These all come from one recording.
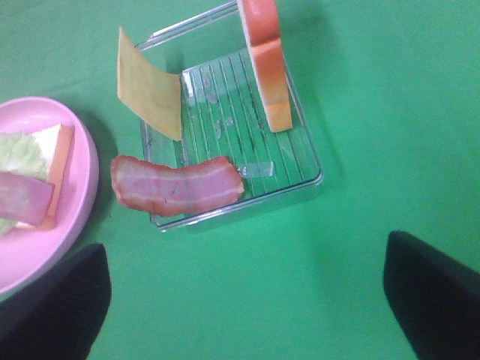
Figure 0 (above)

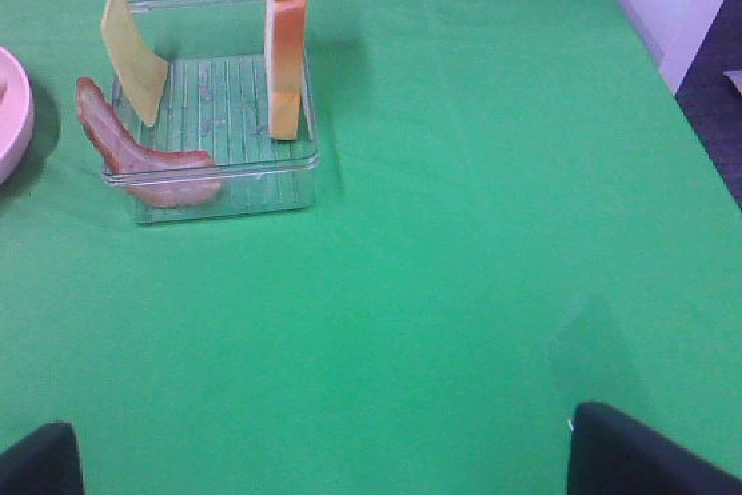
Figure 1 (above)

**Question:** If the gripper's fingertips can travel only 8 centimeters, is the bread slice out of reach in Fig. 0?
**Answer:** yep

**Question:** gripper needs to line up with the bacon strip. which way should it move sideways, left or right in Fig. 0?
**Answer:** left

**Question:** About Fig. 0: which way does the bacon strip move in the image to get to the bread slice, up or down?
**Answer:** up

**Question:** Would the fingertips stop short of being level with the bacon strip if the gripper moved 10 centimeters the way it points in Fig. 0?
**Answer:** yep

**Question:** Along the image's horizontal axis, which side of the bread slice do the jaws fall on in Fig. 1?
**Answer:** right

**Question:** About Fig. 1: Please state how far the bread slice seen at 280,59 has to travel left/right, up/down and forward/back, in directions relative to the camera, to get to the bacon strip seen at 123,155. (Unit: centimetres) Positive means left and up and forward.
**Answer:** 9.8, -6.3, -0.9

